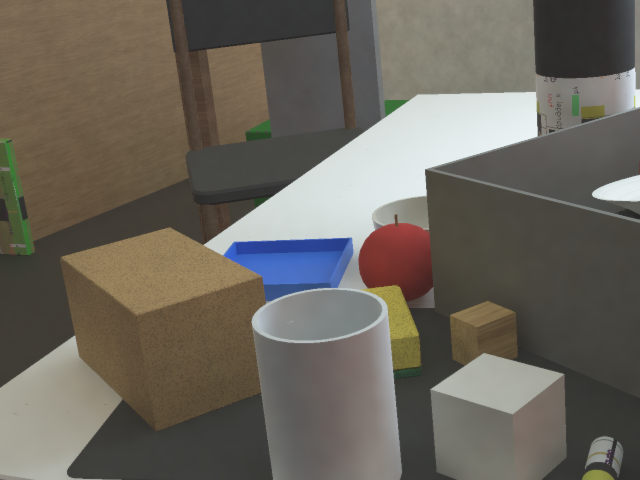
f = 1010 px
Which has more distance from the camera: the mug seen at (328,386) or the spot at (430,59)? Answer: the spot at (430,59)
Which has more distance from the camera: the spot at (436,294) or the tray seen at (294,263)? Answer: the tray seen at (294,263)
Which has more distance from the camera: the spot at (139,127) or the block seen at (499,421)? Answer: the spot at (139,127)
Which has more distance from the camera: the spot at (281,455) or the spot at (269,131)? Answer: the spot at (269,131)
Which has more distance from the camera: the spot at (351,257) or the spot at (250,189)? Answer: the spot at (250,189)
